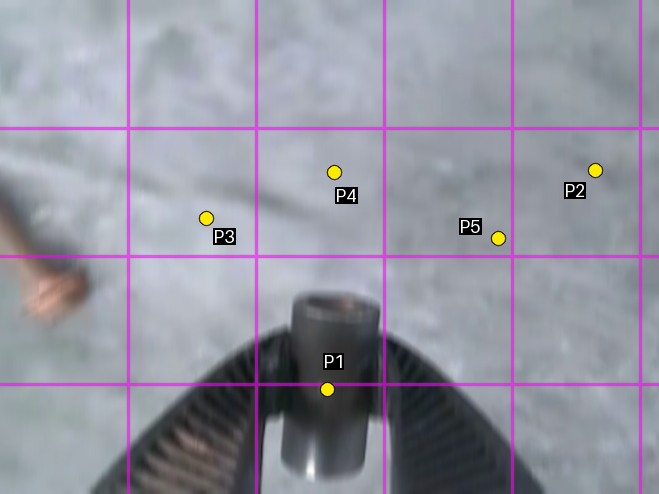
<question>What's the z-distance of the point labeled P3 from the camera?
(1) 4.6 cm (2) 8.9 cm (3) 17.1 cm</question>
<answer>(3) 17.1 cm</answer>
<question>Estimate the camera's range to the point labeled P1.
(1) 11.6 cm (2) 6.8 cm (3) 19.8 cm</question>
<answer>(1) 11.6 cm</answer>
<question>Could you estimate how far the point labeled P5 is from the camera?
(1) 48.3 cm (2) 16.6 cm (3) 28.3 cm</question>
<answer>(2) 16.6 cm</answer>
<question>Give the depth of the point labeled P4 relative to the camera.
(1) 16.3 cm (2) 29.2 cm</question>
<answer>(1) 16.3 cm</answer>
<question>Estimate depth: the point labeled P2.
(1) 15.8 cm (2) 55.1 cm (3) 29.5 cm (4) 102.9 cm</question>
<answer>(1) 15.8 cm</answer>
